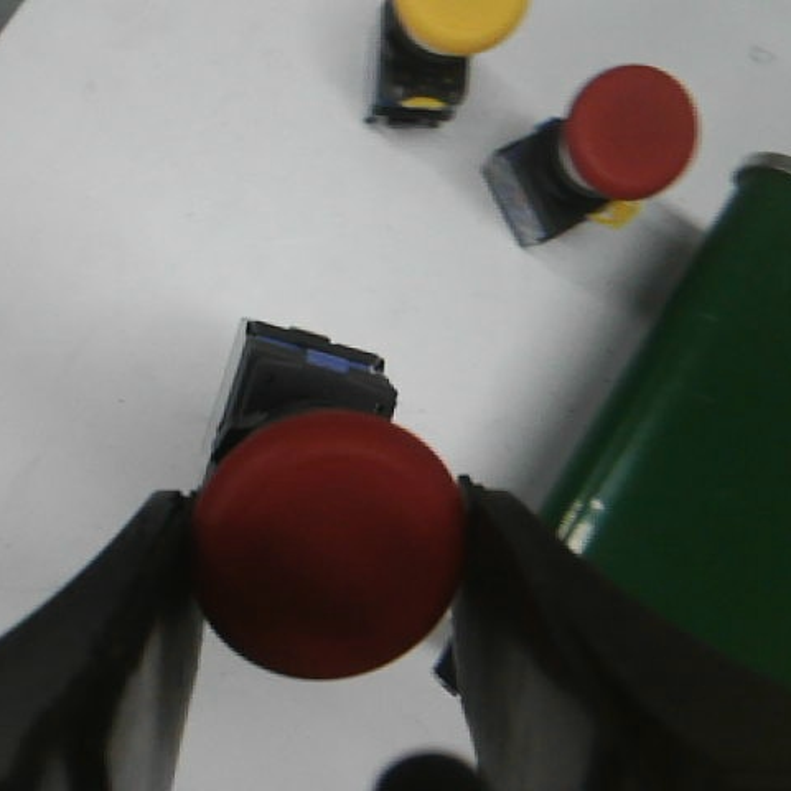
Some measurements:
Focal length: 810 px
Can the hand, opened 2.4cm, get around the red button at (x=328, y=519)? No
If I drew a straight line from the yellow button at (x=475, y=28) to the red button at (x=328, y=519), how long would it be? The distance is about 16.4cm.
Which one is deeper in the image, the yellow button at (x=475, y=28) or the red button at (x=328, y=519)? The yellow button lies farther out.
